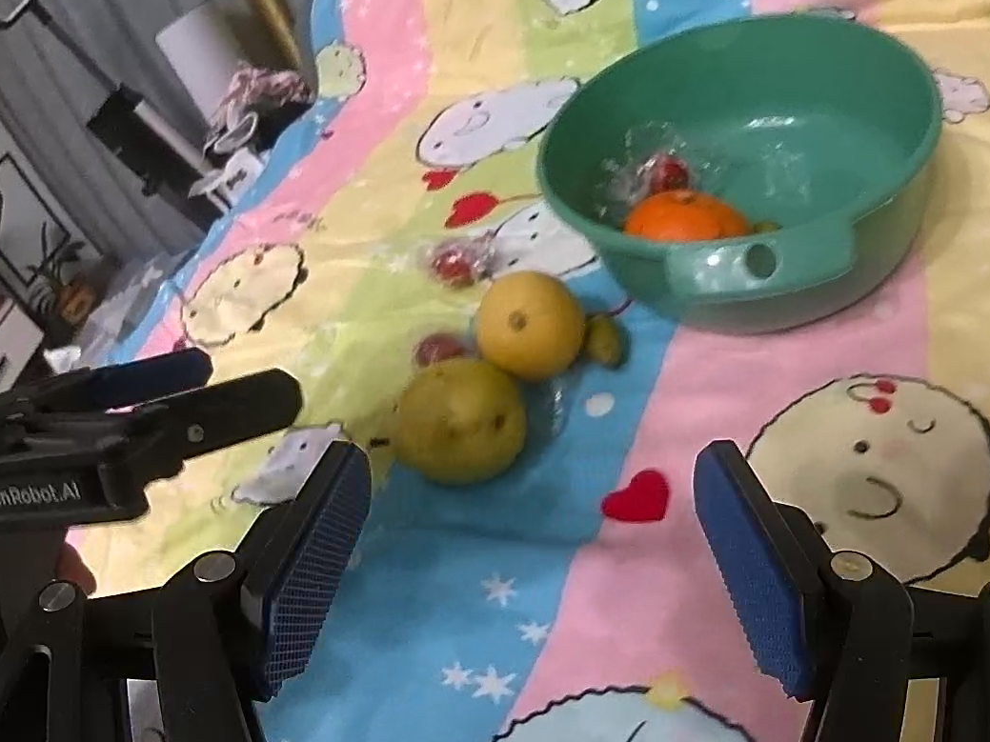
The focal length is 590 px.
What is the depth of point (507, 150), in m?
0.48
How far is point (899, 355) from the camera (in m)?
0.22
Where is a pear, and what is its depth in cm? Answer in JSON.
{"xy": [459, 422], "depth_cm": 23.3}
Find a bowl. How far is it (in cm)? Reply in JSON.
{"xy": [843, 103], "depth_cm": 30.3}
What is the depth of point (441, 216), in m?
0.45
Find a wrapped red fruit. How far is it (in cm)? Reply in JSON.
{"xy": [667, 170], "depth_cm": 32.4}
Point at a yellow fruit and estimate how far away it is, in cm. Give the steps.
Pixel: (531, 324)
Opposite edges: (479, 303), (582, 346)
Size in the image = √((582 - 479)² + (346 - 303)²) = 112 px
Actual size ≈ 5.1 cm
Depth = focal length · actual size / size in the image = 590 · 5.1 / 112 = 26.9 cm
